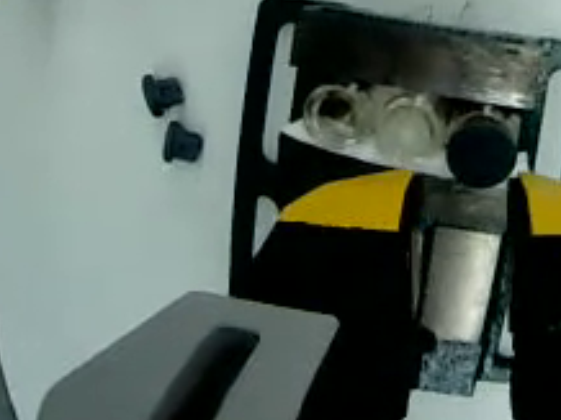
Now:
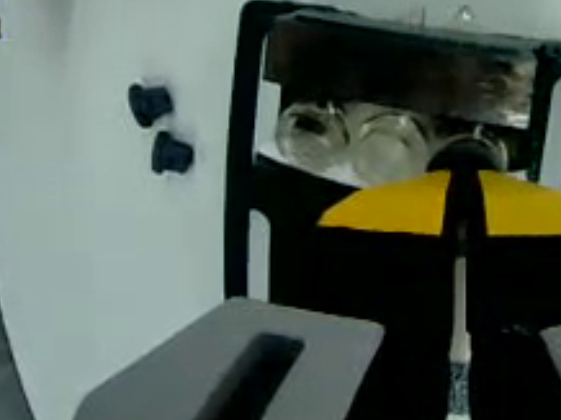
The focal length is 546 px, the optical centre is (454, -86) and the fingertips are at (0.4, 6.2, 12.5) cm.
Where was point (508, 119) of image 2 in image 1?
[514, 101]
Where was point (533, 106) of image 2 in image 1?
[533, 94]
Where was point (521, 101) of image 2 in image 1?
[526, 84]
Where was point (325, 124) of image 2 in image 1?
[351, 104]
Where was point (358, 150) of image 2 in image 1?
[381, 130]
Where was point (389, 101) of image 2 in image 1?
[407, 84]
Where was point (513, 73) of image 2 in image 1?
[519, 58]
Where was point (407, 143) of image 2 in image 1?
[426, 123]
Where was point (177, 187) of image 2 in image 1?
[186, 175]
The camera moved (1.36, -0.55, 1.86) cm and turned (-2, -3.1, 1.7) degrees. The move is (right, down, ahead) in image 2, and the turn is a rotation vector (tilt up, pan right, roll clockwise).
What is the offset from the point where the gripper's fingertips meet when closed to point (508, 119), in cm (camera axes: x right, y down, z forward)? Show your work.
Same point in image 1: (514, 101)
Lens distortion: large, but it has little effect on this depth
Corrected for the turn = (514, 101) rotated by (2, 3.1, -1.7) degrees = (548, 79)
Disparity in x = 548 - 508 = 40 px
Pixels from centre = 548 - 454 = 94 px
Depth = (focal length * move right - pixels from centre * move ahead) / disparity = (546 * 1.36 - 94 * 1.86) / 40 = (742.56 - 174.84) / 40 = 567.72 / 40 = 14.2 cm
Right of the camera: about 1.5 cm
Down from the camera: about 5.6 cm
From the fingertips = (right, down, depth) - fingertips = (1.5, 5.6, 14.2) - (0.4, 6.2, 12.5) = (1.1, -0.6, 1.7) cm
Is that point where the fingertips would close? no
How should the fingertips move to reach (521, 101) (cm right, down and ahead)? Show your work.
Same point in image 1: (526, 84)
Lens distortion: small
Corrected for the turn = (526, 84) rotated by (2, 3.1, -1.7) degrees = (560, 62)
Disparity in x = 560 - 521 = 39 px
Pixels from centre = 560 - 454 = 106 px
Depth = (focal length * move right - pixels from centre * move ahead) / disparity = (546 * 1.36 - 106 * 1.86) / 39 = (742.56 - 197.16) / 39 = 545.4 / 39 = 14.0 cm
Right of the camera: about 1.8 cm
Down from the camera: about 5.0 cm
From the fingertips = (right, down, depth) - fingertips = (1.8, 5.0, 14.0) - (0.4, 6.2, 12.5) = (1.4, -1.2, 1.5) cm
Is that point where the fingertips would close? maybe
